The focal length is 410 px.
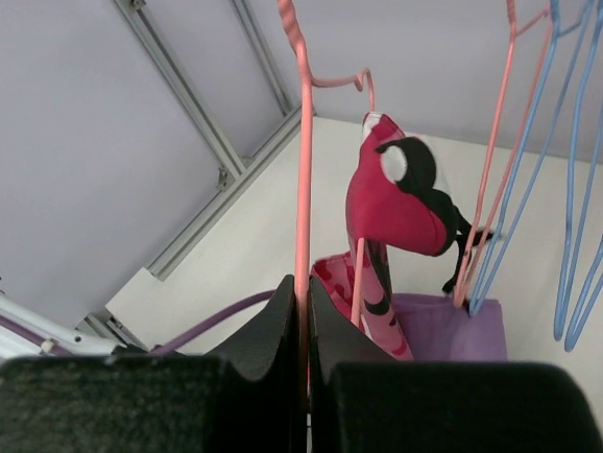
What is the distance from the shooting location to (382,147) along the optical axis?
0.285 m

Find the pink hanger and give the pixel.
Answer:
(305, 164)

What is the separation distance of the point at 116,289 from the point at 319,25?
0.751 metres

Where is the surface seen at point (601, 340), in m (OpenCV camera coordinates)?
(0.392, 0.149, 0.520)

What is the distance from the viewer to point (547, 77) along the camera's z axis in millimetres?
661

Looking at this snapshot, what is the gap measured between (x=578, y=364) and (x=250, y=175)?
2.514 ft

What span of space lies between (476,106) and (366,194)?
637 mm

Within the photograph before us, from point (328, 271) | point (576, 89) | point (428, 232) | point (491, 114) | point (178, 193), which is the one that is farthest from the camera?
point (178, 193)

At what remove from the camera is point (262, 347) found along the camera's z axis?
0.265ft

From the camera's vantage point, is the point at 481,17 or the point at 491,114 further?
the point at 491,114

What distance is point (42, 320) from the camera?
382 mm

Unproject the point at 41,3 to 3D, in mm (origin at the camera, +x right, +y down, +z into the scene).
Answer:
(-429, -367, 674)

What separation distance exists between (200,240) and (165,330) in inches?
8.90

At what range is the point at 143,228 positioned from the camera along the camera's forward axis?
3.121 ft

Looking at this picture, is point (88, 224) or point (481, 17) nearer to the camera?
point (481, 17)

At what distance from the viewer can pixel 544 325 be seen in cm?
55.8

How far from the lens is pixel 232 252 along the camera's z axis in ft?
2.920

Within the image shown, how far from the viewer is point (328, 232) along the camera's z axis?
32.40 inches
